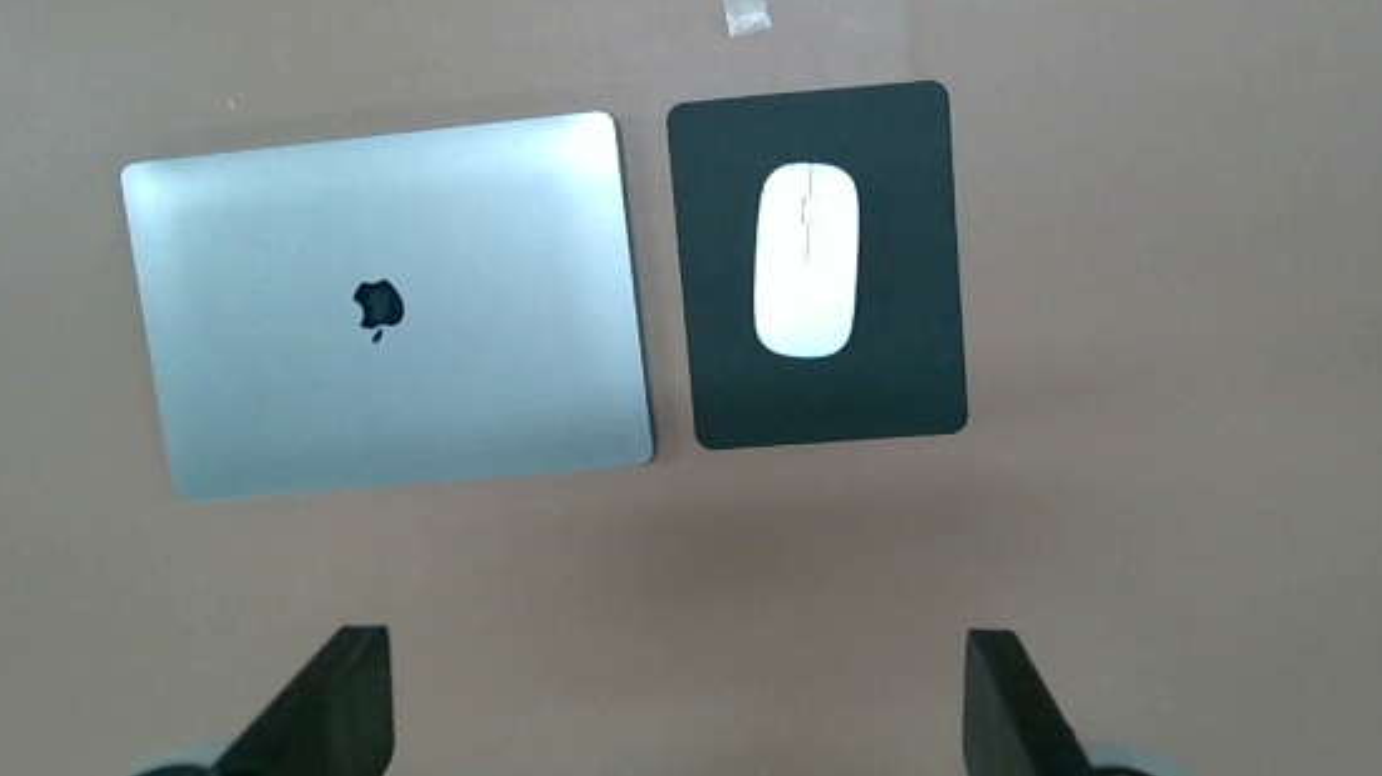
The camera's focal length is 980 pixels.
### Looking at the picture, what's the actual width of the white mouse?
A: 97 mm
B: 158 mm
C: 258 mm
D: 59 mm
D: 59 mm

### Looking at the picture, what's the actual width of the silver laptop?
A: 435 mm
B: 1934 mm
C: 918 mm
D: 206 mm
D: 206 mm

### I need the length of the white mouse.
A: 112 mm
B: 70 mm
A: 112 mm

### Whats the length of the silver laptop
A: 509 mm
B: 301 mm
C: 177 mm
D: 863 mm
B: 301 mm

